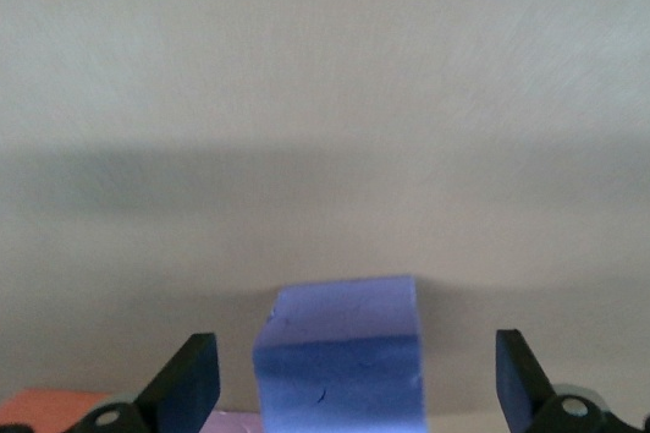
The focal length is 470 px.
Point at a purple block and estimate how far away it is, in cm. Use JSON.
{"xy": [336, 346], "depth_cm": 15.8}
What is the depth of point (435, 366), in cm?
22.4
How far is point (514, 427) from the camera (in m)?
0.126
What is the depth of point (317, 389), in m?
0.159
